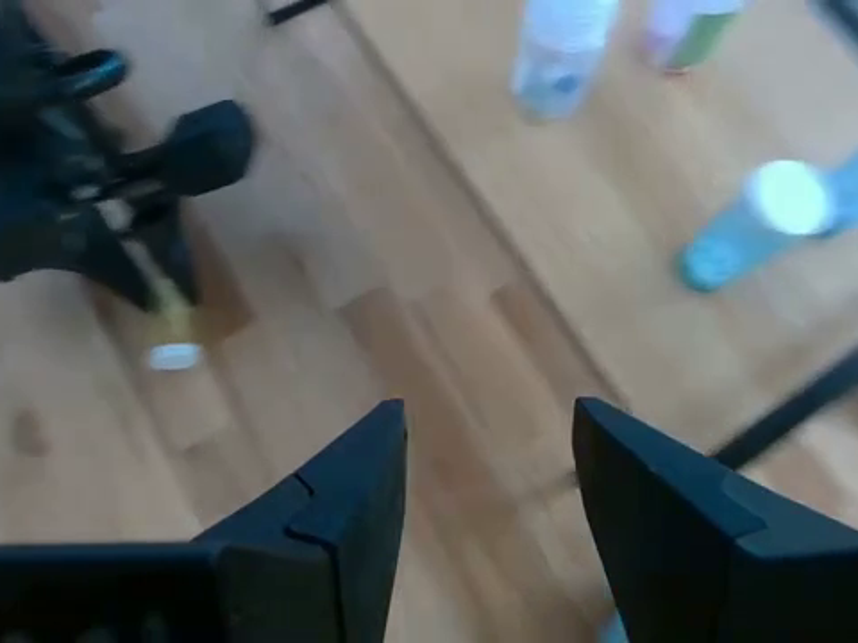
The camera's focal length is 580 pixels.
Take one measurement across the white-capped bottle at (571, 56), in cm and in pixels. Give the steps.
Physical size: about 3.2 cm
Opposite edges: (521, 48), (600, 62)
Size in the image = sqrt((600 - 521)^2 + (62 - 48)^2) = 80 px
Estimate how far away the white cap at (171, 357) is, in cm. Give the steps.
Physical size: about 3.1 cm
Opposite edges: (149, 357), (199, 357)
Size in the image = 199 - 149 = 50 px
Distance from the camera = focal length * physical size / size in the image = 580 * 3.1 / 50 = 36.0 cm
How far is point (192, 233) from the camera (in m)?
0.386
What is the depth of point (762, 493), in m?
0.068
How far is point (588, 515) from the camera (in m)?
0.097
